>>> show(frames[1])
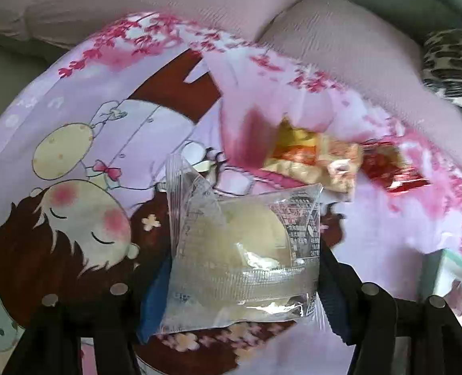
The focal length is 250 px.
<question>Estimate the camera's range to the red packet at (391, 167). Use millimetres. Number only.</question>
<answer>216</answer>
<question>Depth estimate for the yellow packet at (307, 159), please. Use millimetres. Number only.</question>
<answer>213</answer>
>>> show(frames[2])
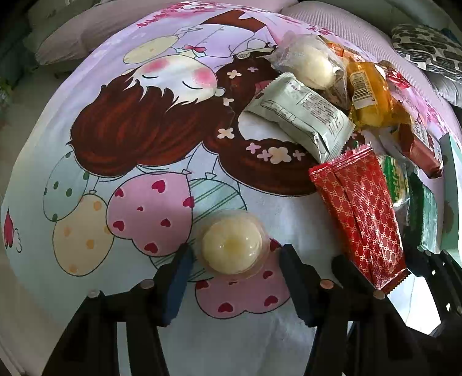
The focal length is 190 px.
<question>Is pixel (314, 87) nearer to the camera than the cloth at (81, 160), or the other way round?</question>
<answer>cloth at (81, 160)</answer>
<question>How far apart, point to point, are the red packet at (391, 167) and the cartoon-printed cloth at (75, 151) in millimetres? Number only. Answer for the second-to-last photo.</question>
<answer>312</answer>
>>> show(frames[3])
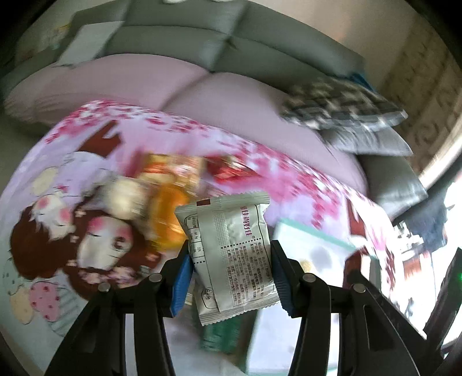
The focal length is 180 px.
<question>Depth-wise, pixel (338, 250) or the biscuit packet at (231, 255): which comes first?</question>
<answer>biscuit packet at (231, 255)</answer>
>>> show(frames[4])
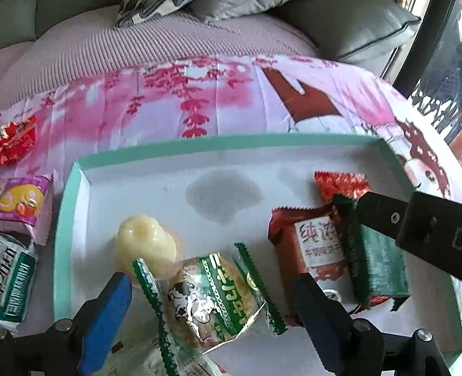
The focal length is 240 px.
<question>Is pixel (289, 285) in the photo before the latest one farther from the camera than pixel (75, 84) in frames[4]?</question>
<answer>No</answer>
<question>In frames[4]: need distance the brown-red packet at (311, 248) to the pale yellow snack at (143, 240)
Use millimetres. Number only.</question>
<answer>100</answer>
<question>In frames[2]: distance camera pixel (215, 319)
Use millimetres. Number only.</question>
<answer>98</answer>
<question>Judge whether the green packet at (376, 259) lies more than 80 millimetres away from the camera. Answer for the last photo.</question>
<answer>Yes</answer>
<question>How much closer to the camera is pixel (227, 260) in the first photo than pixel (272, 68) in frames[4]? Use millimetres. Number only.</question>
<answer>228</answer>
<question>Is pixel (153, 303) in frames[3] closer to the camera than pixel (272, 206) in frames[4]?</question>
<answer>Yes</answer>
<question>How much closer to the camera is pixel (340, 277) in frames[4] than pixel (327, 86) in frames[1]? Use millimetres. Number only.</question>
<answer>169</answer>
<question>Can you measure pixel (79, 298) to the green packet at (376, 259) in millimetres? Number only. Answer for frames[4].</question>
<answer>194</answer>
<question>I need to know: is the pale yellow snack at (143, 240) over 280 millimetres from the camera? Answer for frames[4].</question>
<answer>No</answer>
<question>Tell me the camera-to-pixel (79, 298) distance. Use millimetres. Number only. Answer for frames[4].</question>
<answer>126</answer>
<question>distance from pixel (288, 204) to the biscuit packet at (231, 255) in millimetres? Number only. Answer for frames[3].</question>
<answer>248</answer>
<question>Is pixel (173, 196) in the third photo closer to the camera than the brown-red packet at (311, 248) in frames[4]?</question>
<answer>No</answer>
